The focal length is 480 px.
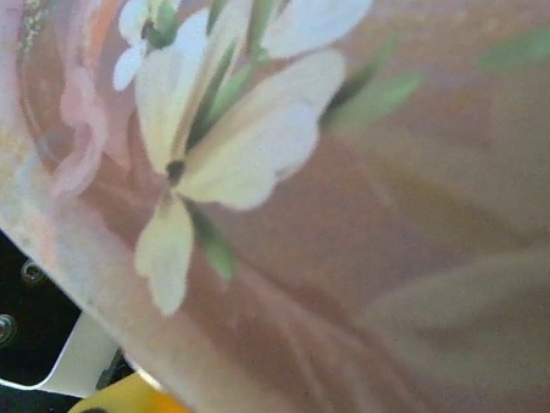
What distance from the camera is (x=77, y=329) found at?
0.152 metres

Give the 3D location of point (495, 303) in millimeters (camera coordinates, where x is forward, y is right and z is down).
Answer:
(55, 26, 12)

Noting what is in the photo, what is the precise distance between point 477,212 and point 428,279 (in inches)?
0.41

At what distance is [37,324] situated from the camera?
14.4 centimetres

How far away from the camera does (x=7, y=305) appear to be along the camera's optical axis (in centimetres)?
13.8

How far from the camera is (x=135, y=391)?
7.2cm

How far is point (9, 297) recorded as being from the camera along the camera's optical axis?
139 millimetres

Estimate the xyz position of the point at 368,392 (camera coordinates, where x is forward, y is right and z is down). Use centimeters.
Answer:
(6.0, 1.2, 2.3)

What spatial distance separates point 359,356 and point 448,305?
0.042 ft

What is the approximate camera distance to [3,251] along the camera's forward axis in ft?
0.455

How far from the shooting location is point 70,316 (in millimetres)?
150

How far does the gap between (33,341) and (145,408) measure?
0.092m

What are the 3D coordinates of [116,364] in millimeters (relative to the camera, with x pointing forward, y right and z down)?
(161, -50, 51)

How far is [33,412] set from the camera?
0.202m

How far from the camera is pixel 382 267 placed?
0.204ft

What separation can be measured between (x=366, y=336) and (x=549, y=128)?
3.4 centimetres
